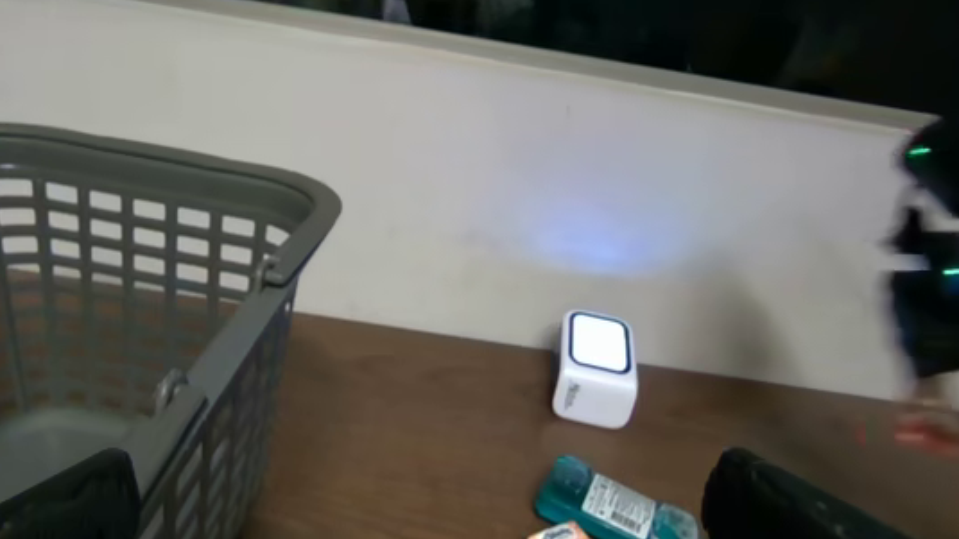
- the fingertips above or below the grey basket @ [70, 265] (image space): Below.
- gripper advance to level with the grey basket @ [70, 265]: 33.7cm.
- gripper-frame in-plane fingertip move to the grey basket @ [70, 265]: Left: 26.4cm, down: 11.8cm.
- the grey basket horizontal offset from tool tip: Left: 26.4cm.
